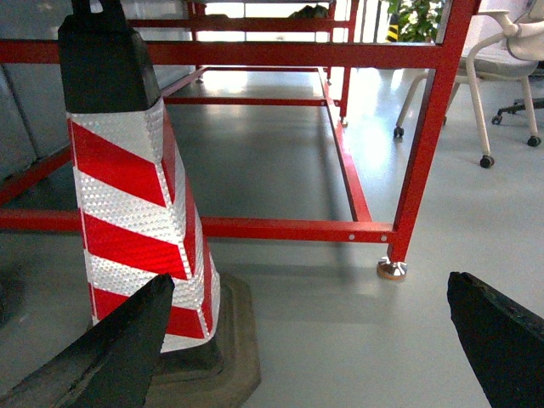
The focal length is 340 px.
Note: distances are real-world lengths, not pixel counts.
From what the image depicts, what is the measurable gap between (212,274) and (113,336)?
623 mm

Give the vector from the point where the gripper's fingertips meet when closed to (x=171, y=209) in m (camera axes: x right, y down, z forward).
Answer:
(-0.165, -0.025, 0.393)

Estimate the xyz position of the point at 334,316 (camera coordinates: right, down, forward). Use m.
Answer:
(0.131, 0.248, 0.798)

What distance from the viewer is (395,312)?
808 millimetres

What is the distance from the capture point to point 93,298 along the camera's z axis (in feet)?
1.753

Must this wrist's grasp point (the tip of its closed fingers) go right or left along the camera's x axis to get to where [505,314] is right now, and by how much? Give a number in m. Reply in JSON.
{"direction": "right", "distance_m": 0.045}

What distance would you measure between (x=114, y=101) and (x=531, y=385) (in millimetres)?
468

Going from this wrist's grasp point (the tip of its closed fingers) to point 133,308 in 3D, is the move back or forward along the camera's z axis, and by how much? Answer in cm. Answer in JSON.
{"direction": "back", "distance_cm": 2.2}

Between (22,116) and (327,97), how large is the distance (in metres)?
1.564

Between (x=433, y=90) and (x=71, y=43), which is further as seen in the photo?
(x=433, y=90)

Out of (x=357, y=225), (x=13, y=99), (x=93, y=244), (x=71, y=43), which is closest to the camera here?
(x=71, y=43)

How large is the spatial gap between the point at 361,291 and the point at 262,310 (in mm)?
258

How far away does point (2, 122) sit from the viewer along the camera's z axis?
3.811 feet

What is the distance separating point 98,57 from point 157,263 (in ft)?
0.952

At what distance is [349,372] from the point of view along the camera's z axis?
0.679m

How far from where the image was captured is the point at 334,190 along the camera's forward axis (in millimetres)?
1334

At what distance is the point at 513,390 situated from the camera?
3.05 inches

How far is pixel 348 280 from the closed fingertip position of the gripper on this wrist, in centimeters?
83.3

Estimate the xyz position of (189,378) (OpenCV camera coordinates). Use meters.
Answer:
(-0.164, 0.309, 0.624)

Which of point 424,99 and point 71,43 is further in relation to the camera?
point 424,99

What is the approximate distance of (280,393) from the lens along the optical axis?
2.110 feet

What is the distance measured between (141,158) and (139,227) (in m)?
0.103

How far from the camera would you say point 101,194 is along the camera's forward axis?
0.465 metres

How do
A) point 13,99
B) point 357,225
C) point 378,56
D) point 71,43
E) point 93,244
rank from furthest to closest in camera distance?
point 13,99, point 357,225, point 378,56, point 93,244, point 71,43

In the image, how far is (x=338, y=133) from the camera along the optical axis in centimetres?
145.0

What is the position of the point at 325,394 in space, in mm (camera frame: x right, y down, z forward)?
(88, 347, 640)

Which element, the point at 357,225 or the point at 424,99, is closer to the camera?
the point at 424,99
